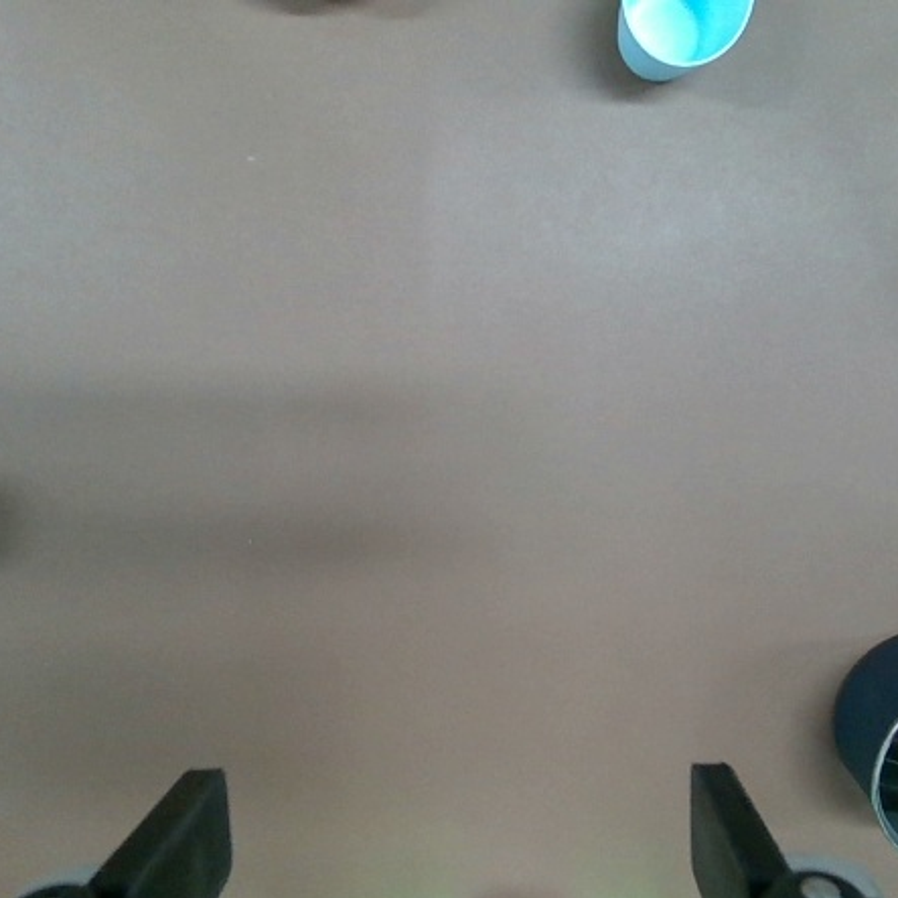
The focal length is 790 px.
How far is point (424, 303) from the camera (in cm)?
57.1
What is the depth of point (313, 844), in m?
0.69
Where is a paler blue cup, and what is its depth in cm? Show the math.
Position in the image: (669, 39)
Opposite edges: (619, 40), (734, 40)
Size in the image = 734 - 619 = 115 px
Physical size ≈ 7.3 cm
Distance = focal length · physical size / size in the image = 790 · 7.3 / 115 = 50.1 cm
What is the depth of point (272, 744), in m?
0.66
